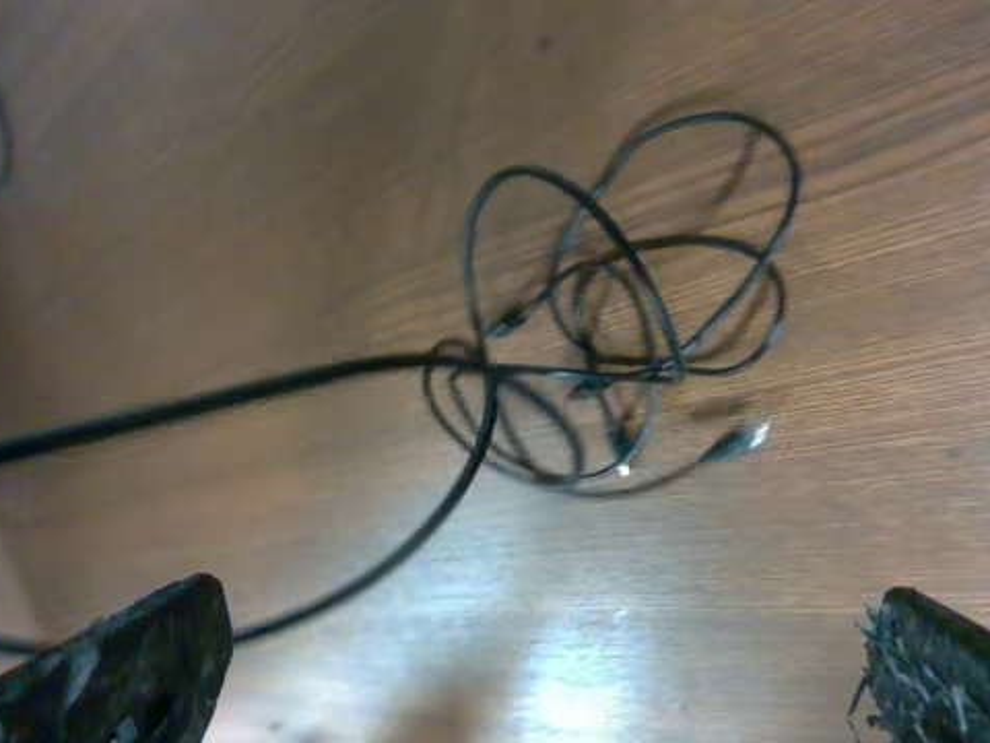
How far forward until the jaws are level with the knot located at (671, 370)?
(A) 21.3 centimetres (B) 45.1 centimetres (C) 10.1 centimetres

(A)

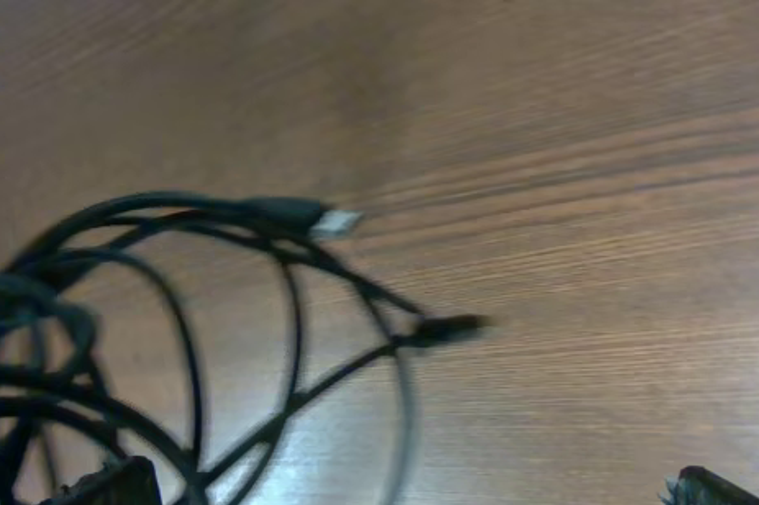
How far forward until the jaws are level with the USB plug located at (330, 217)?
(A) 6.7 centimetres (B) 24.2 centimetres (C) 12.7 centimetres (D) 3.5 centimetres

(B)

